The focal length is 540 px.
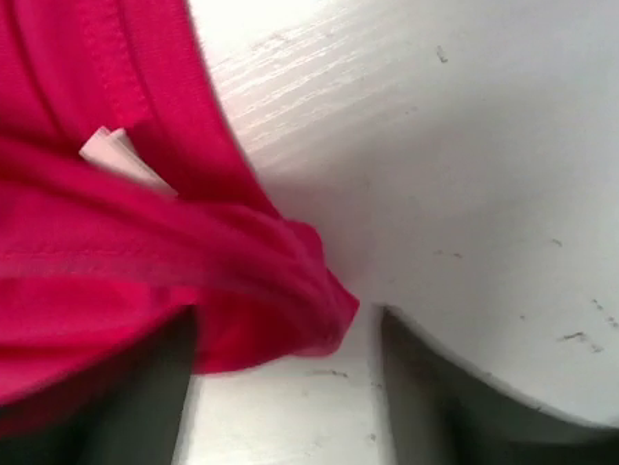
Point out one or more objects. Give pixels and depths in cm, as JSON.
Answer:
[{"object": "small white tag", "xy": [117, 156], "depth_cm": 14.9}, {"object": "shirt", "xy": [7, 195], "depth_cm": 14.1}]

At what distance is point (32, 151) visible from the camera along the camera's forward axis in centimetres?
14.6

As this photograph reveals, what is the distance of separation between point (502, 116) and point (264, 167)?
2.66 inches

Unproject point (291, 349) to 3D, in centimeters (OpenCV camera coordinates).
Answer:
(-0.5, 3.6, 16.3)

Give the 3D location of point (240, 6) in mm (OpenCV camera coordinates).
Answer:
(-17, -57, 139)

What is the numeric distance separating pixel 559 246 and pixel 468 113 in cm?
5.1

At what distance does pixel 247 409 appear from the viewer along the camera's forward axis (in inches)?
8.13

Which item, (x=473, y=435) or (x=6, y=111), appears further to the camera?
(x=6, y=111)

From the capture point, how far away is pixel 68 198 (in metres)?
0.145

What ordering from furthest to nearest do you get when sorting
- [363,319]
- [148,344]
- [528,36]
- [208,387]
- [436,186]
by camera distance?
[208,387] > [363,319] > [436,186] > [528,36] > [148,344]

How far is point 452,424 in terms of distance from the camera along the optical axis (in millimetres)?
74

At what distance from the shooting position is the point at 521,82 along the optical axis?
0.142 metres

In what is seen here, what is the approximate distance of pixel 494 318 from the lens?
17.6 centimetres

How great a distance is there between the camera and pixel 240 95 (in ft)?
0.493

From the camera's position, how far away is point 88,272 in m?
0.143

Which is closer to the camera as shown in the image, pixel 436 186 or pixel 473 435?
pixel 473 435

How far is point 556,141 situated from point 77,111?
132 mm

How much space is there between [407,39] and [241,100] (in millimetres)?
47
